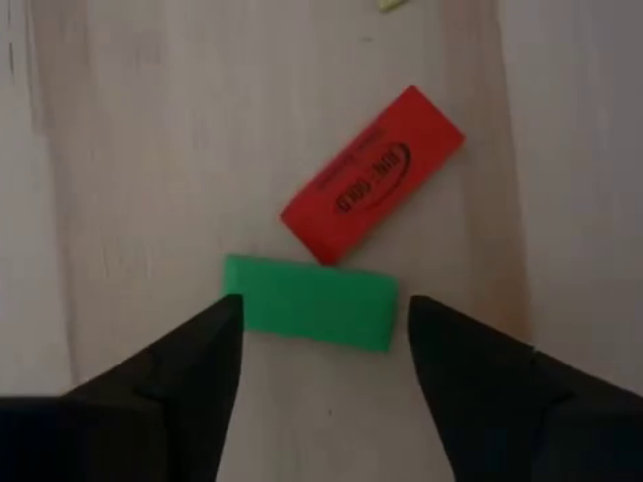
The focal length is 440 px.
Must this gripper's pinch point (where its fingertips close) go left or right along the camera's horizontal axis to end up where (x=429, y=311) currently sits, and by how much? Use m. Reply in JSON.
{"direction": "right", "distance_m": 0.020}

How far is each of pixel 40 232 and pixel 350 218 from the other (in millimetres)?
103

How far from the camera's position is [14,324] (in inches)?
5.54

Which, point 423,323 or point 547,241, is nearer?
point 423,323

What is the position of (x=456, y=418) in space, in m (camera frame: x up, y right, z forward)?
(-0.034, 0.026, 0.084)

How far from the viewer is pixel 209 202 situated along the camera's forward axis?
0.13m

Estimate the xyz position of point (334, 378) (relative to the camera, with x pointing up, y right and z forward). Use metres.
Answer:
(-0.040, 0.003, 0.127)

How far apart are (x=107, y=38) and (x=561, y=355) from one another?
0.16 m

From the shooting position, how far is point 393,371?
124 mm

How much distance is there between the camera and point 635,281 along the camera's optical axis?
11.6 cm

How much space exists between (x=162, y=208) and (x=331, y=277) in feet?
0.19

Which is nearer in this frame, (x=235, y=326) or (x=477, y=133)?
(x=235, y=326)

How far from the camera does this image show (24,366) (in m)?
0.14

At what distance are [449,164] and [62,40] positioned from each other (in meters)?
0.13

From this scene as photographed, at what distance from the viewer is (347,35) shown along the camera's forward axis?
0.408 feet

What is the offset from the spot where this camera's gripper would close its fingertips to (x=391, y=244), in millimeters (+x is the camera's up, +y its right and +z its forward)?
(19, 16, 14)

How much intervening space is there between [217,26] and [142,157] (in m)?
0.05

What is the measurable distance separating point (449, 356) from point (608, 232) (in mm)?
64

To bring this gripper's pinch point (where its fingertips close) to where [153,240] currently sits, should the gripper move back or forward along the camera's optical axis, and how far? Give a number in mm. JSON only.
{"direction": "forward", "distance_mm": 23}

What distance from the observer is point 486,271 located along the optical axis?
0.12 meters

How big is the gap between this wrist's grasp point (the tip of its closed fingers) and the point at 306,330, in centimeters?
1.4

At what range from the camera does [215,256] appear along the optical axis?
131 millimetres

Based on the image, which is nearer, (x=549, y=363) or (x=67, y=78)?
(x=549, y=363)

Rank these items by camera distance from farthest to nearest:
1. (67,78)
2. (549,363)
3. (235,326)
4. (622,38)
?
(67,78) > (622,38) > (235,326) > (549,363)

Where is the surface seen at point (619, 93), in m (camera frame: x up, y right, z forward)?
(0.038, 0.076, 0.116)

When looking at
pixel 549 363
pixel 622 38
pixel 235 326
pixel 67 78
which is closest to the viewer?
pixel 549 363

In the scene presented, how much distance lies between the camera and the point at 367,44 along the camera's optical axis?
4.87 inches
